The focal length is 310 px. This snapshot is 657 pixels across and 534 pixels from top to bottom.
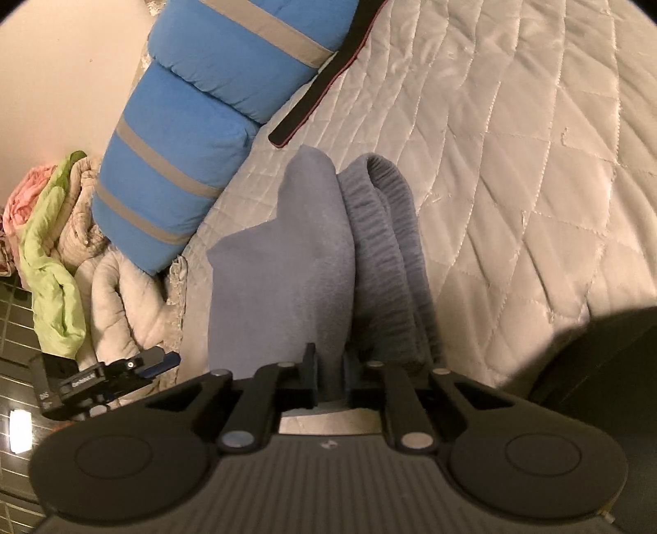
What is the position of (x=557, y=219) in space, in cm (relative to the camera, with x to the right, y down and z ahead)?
(12.1, -3.1, 12.5)

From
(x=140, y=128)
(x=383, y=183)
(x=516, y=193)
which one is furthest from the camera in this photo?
(x=140, y=128)

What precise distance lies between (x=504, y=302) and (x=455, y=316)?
0.109 ft

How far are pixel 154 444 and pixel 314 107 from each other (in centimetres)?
45.5

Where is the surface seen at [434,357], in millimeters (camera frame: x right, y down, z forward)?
(65, 48, 172)

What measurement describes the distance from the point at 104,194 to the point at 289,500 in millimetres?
899

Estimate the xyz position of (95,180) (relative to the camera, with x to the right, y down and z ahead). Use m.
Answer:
(-0.831, -0.351, 0.826)

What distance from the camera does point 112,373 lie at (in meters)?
0.235

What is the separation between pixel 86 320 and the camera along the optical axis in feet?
2.263

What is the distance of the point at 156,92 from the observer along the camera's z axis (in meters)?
0.479

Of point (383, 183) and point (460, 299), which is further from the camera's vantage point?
point (383, 183)

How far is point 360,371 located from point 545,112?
18.3 centimetres

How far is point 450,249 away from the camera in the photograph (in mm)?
184

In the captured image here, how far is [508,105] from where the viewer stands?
15.1 cm

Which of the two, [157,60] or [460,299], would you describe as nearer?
[460,299]

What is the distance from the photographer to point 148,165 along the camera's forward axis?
0.587 meters

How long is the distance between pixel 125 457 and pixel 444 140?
0.809 feet

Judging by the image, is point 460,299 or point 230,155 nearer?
point 460,299

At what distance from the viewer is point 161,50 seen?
1.285 ft

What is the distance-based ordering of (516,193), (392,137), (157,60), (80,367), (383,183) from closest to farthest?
(516,193)
(383,183)
(392,137)
(157,60)
(80,367)

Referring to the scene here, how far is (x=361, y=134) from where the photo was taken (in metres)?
0.298

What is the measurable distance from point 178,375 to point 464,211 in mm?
716

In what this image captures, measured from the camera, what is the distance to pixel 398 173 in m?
0.213
